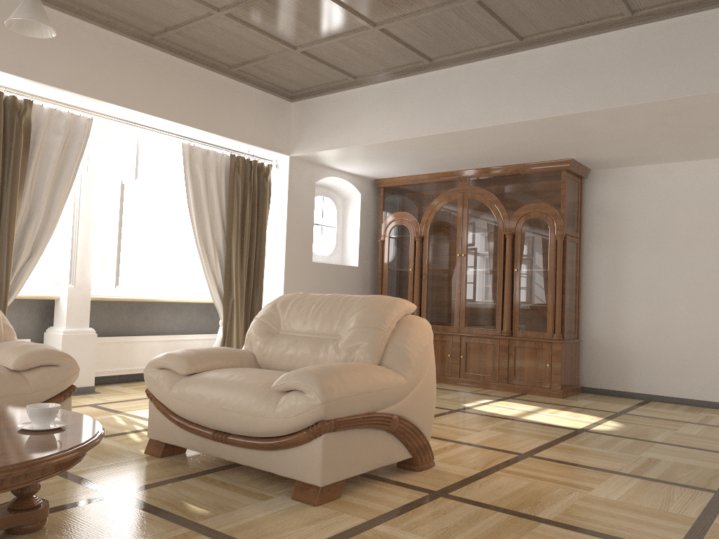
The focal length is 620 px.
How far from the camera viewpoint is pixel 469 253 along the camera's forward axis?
6649 mm

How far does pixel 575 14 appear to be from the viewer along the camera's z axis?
14.2 ft

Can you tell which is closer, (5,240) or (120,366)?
(5,240)

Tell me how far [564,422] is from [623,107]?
2.35 metres

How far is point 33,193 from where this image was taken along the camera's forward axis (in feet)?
14.9

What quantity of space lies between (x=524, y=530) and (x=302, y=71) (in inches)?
173

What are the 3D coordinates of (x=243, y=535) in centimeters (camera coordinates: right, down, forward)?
(-42, 97, 226)

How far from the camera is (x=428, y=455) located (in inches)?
128

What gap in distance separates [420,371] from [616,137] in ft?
10.4

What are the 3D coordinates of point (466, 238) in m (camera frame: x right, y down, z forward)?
(1.15, -0.33, 6.67)

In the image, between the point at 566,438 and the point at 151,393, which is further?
the point at 566,438

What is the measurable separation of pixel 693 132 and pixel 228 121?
394 cm

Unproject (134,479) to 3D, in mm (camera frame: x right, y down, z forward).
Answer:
(-1039, 971, 2875)

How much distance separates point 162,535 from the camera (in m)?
2.23

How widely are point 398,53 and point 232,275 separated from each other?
2498 millimetres

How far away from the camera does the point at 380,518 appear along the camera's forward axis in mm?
2493

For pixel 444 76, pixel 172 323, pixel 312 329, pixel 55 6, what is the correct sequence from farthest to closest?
pixel 172 323 → pixel 444 76 → pixel 55 6 → pixel 312 329

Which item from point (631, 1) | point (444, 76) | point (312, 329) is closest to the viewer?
point (312, 329)

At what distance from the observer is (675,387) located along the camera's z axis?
5.87 metres

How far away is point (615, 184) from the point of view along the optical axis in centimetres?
632

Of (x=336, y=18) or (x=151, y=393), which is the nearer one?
(x=151, y=393)

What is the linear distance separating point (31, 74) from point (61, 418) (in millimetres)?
3021

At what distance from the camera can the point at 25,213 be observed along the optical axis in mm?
4488
